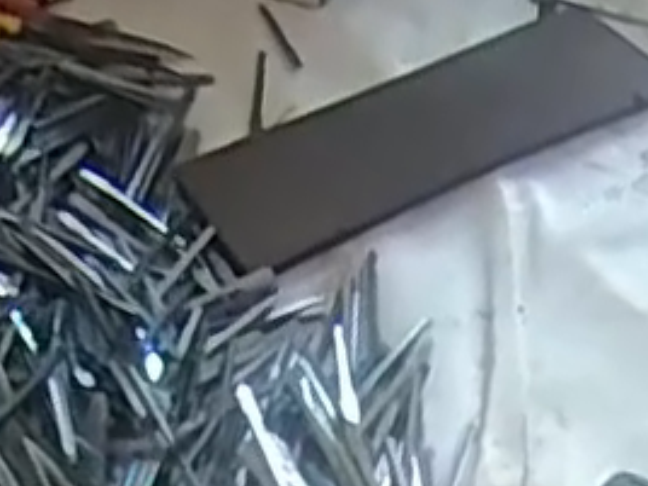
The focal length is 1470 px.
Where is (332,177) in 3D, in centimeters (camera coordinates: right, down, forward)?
(0.5, -3.3, 74.2)

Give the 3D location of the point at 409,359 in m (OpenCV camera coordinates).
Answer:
(0.038, 0.052, 0.652)

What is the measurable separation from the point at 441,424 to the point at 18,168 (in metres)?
0.257

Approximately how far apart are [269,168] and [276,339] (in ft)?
0.381

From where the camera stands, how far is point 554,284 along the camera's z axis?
0.684m

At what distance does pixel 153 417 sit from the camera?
1.970ft

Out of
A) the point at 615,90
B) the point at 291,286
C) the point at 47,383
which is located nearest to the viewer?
the point at 47,383

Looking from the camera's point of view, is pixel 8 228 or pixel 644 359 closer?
pixel 644 359

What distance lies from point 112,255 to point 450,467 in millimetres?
197

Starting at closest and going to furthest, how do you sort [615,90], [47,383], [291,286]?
[47,383] < [291,286] < [615,90]

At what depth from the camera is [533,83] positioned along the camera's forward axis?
785mm

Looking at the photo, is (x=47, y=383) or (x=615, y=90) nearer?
(x=47, y=383)

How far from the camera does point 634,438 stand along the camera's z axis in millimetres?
605

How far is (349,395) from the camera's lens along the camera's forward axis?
0.625 meters

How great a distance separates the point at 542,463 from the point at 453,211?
16.5 centimetres

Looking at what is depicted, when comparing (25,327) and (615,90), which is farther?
(615,90)

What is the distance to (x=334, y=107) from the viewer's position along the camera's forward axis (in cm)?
78.1

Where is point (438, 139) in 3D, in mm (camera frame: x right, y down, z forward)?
(60, -54, 762)

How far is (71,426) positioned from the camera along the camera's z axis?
588mm

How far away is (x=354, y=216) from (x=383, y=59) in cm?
12.5

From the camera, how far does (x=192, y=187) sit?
28.97 inches

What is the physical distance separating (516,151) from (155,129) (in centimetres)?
18.7

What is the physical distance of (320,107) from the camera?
0.783 metres
